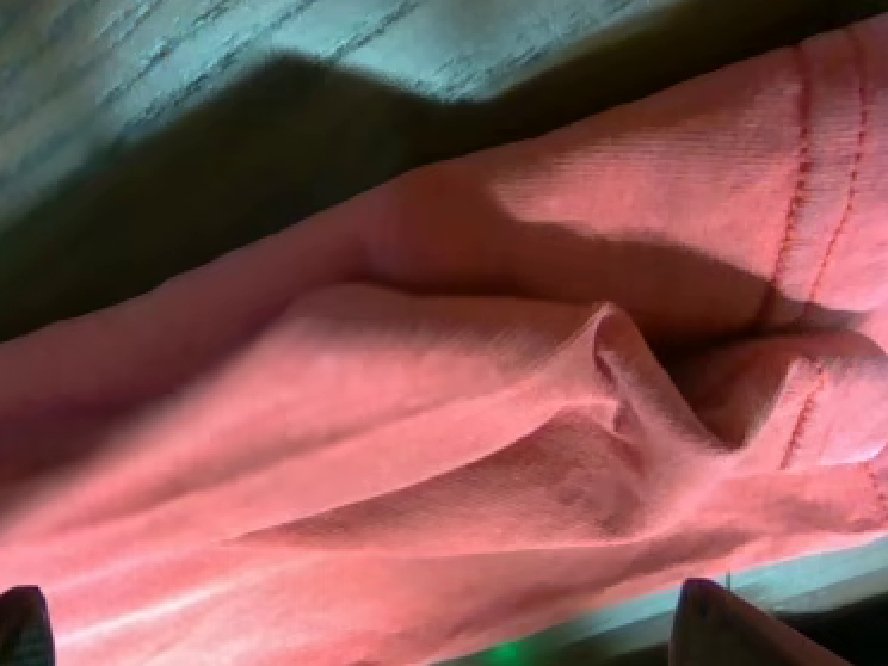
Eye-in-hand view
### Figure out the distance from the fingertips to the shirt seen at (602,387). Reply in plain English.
Something like 5.7 cm.

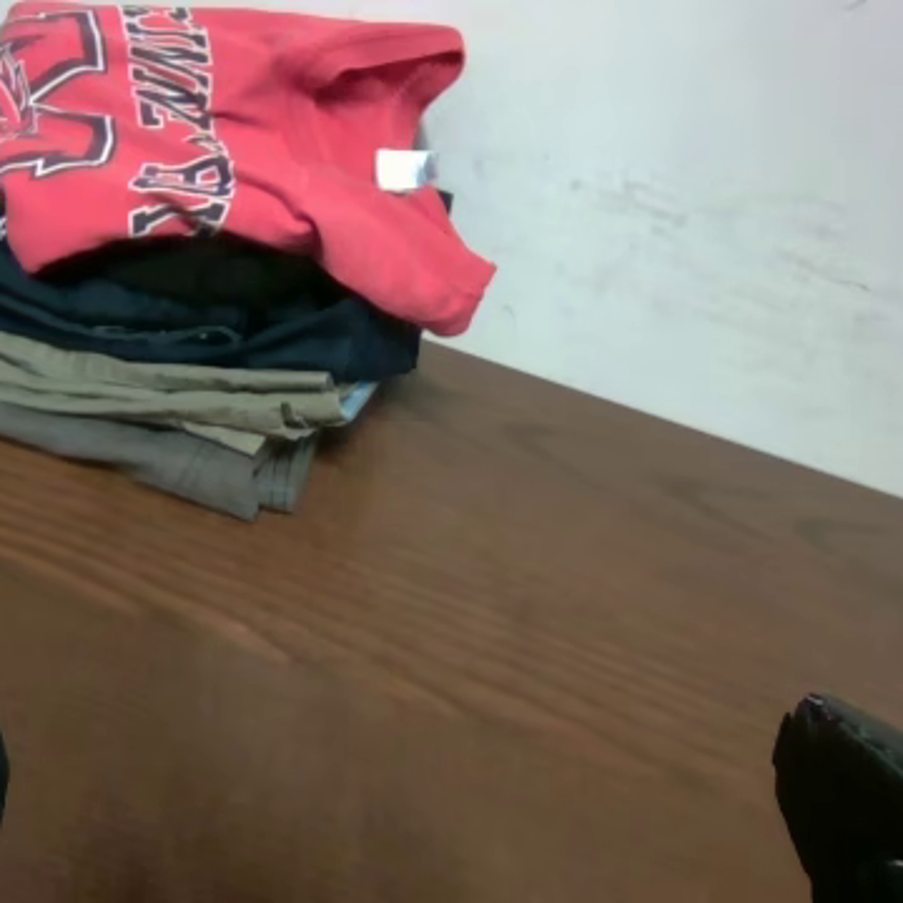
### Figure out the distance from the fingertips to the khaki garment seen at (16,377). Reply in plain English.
Something like 34.1 cm.

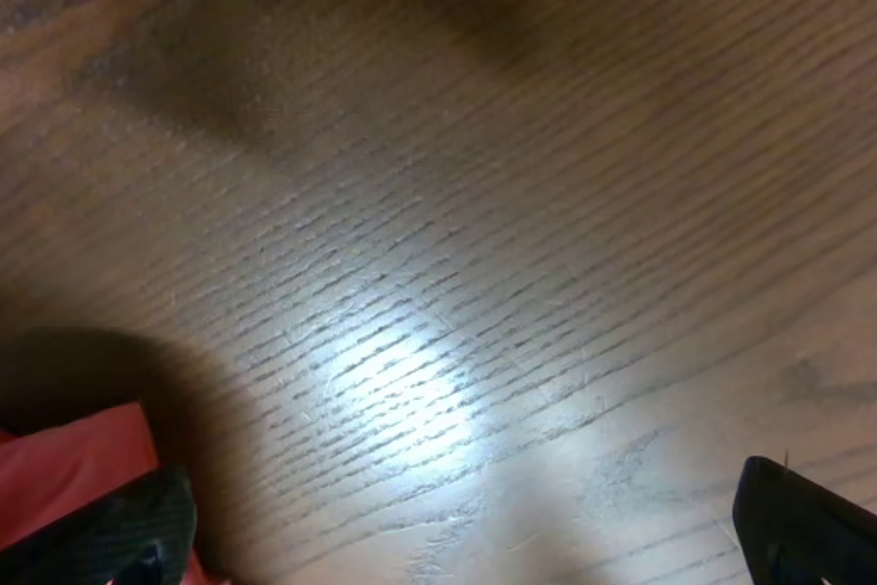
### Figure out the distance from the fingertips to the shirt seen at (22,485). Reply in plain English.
Something like 13.7 cm.

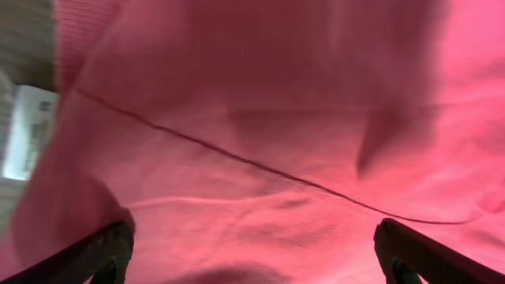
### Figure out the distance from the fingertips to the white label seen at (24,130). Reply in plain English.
Something like 8.0 cm.

